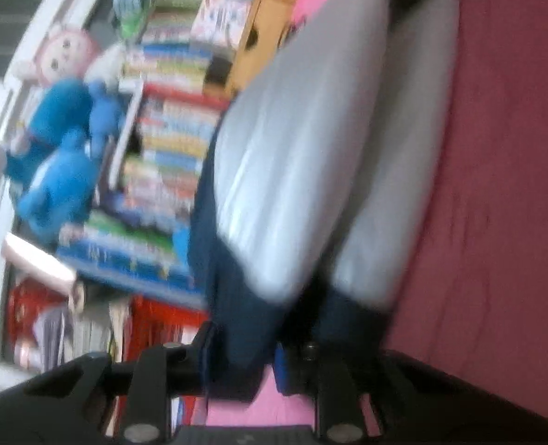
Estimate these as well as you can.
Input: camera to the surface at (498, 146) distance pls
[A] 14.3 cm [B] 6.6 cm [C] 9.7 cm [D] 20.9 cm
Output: C
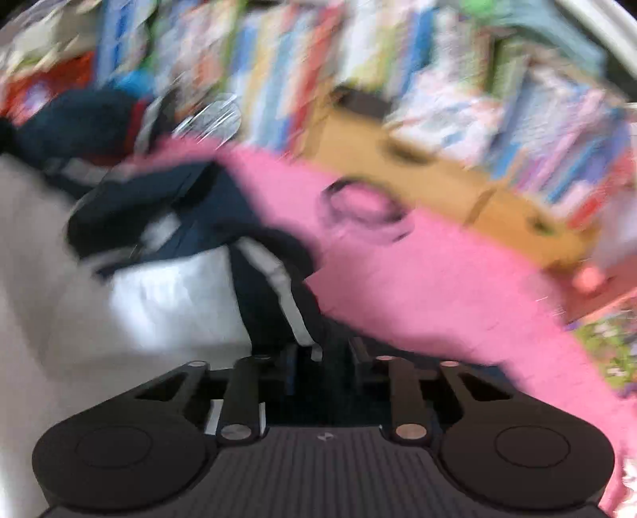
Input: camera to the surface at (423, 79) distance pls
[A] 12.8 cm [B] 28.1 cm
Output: B
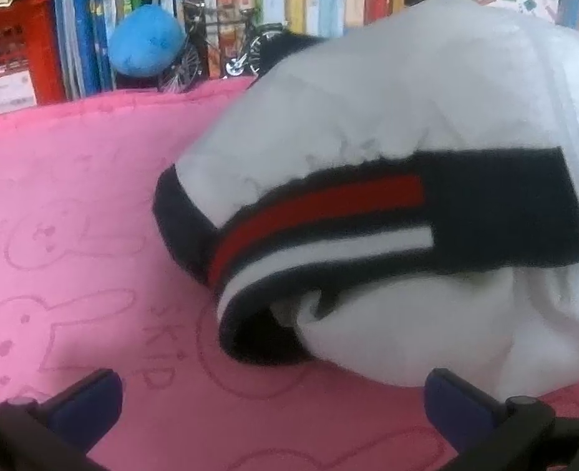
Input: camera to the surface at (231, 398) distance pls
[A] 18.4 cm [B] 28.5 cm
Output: A
